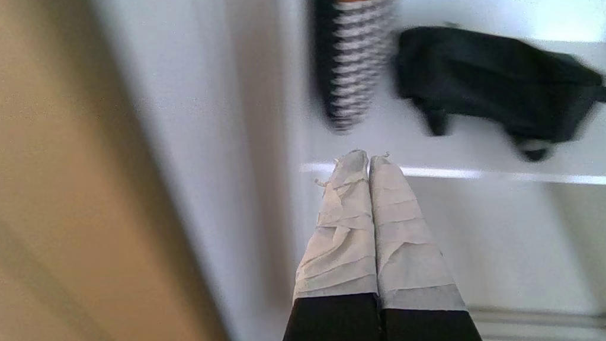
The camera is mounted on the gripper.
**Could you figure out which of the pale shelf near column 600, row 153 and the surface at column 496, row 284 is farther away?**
Farther: the surface at column 496, row 284

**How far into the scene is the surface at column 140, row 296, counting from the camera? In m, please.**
I'd say 0.462 m.

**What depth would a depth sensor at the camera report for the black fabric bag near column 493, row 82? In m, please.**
It's 0.599 m away.

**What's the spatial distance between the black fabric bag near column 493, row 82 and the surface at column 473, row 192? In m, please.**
Roughly 0.613 m in a straight line.

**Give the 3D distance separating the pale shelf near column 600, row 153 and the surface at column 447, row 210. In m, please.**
Around 0.504 m, point to point.

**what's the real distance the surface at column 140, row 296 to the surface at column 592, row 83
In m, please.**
Somewhere around 0.709 m.

